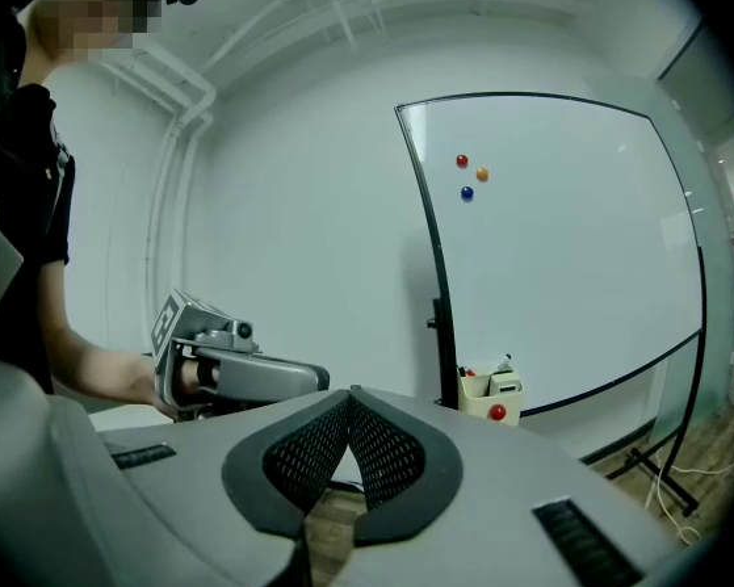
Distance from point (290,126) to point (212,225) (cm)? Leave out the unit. 88.5
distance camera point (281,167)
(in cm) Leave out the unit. 103.6
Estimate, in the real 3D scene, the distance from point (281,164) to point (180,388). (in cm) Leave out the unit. 133.1
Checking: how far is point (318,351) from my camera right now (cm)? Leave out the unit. 94.6
